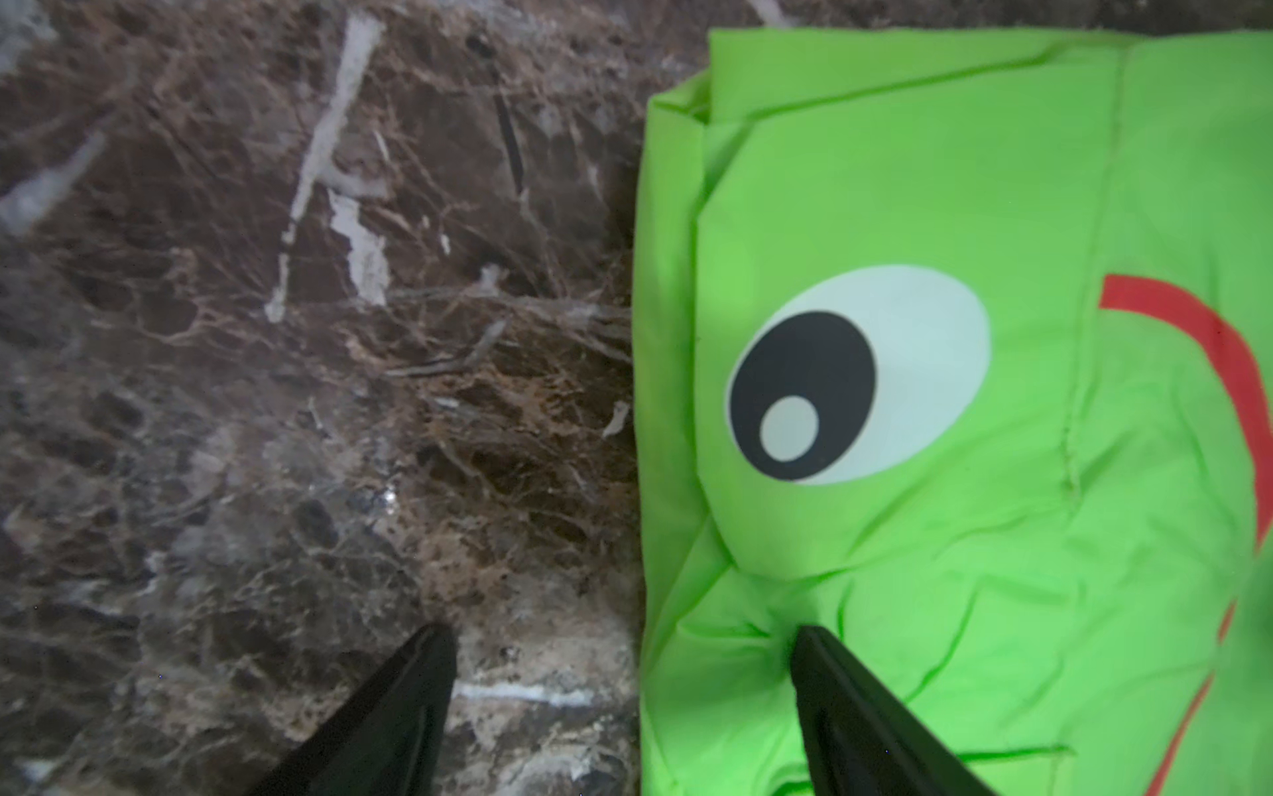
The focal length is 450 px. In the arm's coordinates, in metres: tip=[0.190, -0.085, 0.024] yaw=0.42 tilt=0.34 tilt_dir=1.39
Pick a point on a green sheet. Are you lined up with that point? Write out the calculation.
Green sheet: at (952, 291)
Going straight down, the gripper lands at: (612, 601)
Offset right in the image: about 0.058 m
Offset up in the image: about 0.069 m
Image right, in the arm's axes = (cos(yaw), sin(yaw)) = (cos(0.42), sin(0.42)) = (0.913, 0.408)
Image up, in the arm's axes = (-sin(yaw), cos(yaw)) = (-0.408, 0.913)
Move = offset right * image right + offset up * image up = 0.058 * (0.913, 0.408) + 0.069 * (-0.408, 0.913) = (0.025, 0.087) m
Goal = tip + move = (0.190, -0.085) + (0.025, 0.087) = (0.215, 0.002) m
Length of the move = sqrt(0.025^2 + 0.087^2) = 0.091 m
Lined up (within 0.02 m)? 0.091 >= 0.02, so no
